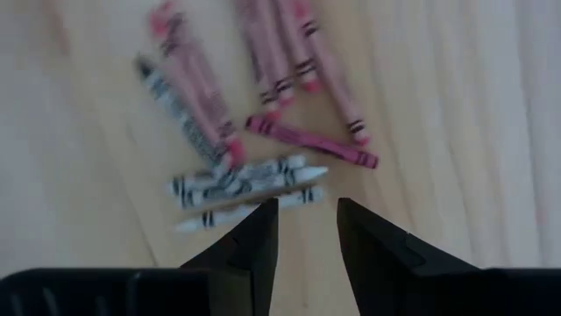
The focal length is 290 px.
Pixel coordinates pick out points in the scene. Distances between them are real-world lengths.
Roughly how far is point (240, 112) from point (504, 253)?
0.208m

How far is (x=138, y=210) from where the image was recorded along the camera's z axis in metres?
0.169

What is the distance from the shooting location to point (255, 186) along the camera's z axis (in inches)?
6.66

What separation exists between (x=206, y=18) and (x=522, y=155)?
0.218 meters

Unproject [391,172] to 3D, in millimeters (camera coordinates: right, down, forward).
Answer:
(68, 8, 181)

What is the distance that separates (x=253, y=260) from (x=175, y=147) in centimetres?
12.1

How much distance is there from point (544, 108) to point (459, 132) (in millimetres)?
60

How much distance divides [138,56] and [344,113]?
0.120 m

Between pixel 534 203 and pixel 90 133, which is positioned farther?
pixel 534 203

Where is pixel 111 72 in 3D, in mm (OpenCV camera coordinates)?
(-94, -47, 154)

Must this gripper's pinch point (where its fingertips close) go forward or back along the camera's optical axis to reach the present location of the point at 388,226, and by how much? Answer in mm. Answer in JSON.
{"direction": "back", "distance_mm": 29}

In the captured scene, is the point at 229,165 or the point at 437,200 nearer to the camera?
the point at 229,165

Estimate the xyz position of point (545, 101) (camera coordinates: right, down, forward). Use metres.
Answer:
(0.170, -0.038, 0.183)

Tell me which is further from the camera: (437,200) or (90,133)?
(437,200)

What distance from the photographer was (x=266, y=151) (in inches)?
6.71

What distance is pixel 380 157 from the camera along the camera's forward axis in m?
0.178

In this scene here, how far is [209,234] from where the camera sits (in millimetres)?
175

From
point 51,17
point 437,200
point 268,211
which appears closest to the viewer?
point 268,211

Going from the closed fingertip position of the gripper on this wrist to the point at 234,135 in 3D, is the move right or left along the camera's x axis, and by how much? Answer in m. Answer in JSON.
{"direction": "left", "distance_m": 0.039}

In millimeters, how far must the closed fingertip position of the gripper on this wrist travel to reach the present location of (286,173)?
64

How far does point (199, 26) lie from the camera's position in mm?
155

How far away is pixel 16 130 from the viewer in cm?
15.4

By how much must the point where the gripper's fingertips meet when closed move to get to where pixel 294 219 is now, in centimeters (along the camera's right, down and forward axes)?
(-0.3, 2.0, 7.1)

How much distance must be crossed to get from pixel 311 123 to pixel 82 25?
13.4cm

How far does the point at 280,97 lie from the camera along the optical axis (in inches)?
6.35

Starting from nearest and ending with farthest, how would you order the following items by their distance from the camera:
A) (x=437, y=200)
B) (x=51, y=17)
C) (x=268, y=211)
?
(x=268, y=211), (x=51, y=17), (x=437, y=200)

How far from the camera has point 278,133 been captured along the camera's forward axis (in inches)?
6.54
